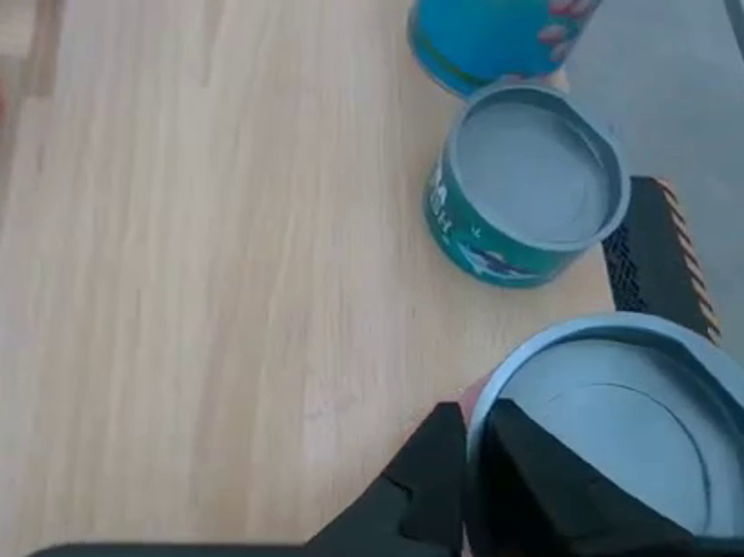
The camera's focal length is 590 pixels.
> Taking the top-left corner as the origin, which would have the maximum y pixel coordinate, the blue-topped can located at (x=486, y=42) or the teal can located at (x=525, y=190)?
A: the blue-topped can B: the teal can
B: the teal can
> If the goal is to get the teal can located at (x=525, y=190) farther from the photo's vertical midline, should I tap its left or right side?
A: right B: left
B: left
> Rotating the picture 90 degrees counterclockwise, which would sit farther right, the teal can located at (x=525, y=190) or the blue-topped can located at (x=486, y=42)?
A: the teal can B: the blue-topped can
A: the teal can
